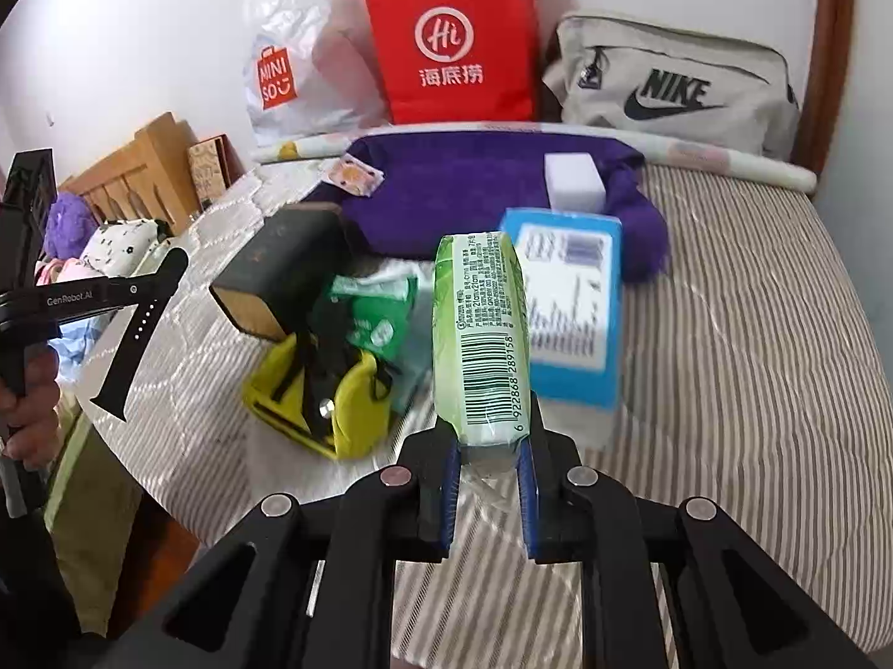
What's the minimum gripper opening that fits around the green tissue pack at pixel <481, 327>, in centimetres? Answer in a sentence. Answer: To fit around the green tissue pack at pixel <481, 327>, the fingers should spread 2.8 centimetres.
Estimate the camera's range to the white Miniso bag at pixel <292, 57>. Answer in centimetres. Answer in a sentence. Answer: The range from the camera to the white Miniso bag at pixel <292, 57> is 44.0 centimetres.
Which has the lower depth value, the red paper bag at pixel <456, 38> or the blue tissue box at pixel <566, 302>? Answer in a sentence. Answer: For the red paper bag at pixel <456, 38> versus the blue tissue box at pixel <566, 302>, closer to the camera is the blue tissue box.
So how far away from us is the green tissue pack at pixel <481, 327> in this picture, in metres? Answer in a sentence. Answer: Seen from the camera, the green tissue pack at pixel <481, 327> lies at a depth of 0.112 metres.
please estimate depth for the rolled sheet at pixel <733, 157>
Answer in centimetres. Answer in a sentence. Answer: Looking through the camera, the rolled sheet at pixel <733, 157> is about 39.8 centimetres away.
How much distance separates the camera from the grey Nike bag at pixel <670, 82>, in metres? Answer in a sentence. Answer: The grey Nike bag at pixel <670, 82> sits 0.394 metres from the camera.
